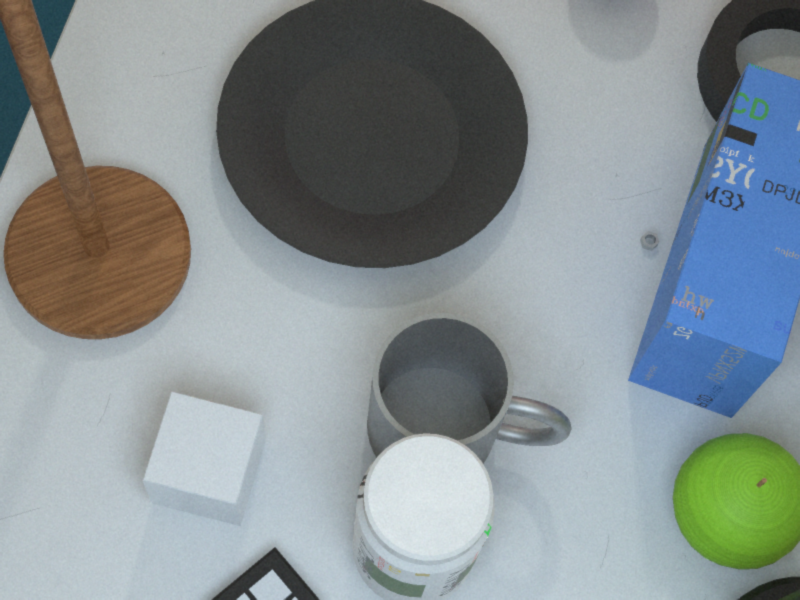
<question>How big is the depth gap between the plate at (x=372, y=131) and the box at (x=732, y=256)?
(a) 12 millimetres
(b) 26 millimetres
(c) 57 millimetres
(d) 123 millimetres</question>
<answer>d</answer>
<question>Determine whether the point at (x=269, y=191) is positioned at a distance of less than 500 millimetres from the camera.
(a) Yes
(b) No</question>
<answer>b</answer>
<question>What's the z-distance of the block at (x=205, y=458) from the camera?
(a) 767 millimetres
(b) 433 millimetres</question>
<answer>a</answer>
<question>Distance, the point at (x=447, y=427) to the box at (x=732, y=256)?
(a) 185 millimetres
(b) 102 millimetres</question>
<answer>a</answer>
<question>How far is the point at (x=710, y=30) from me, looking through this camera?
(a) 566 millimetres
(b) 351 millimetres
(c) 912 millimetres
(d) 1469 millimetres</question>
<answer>c</answer>
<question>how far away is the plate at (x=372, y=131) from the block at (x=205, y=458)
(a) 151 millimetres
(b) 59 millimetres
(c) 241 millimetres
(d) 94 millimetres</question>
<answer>c</answer>
